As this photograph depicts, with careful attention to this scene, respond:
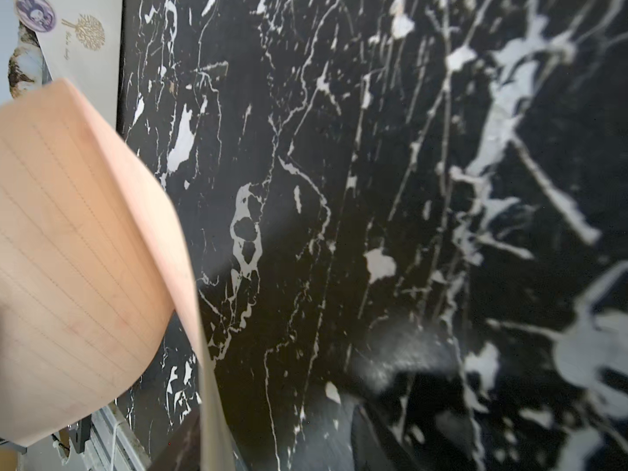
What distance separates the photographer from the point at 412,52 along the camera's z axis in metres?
0.102

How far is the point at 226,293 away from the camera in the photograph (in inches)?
6.12

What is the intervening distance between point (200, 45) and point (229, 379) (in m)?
0.179

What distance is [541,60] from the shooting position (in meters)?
0.083

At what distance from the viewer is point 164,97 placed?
0.198 m

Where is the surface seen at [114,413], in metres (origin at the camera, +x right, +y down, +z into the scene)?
(-0.186, 0.155, 0.251)

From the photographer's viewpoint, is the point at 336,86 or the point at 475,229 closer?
the point at 475,229

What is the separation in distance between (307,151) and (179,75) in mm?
122

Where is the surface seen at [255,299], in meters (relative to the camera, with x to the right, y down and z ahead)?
(-0.030, 0.030, 0.142)

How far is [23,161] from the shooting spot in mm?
75

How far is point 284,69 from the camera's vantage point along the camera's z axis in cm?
13.4

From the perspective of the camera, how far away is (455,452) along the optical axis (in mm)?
91

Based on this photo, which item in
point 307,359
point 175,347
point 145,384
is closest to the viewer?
point 307,359

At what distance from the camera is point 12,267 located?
82 mm

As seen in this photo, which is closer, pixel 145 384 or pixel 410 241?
pixel 410 241

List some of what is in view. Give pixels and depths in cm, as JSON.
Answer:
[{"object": "sheet", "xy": [214, 437], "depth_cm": 9.1}]

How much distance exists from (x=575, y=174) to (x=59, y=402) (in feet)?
0.649

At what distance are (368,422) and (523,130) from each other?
0.083 metres
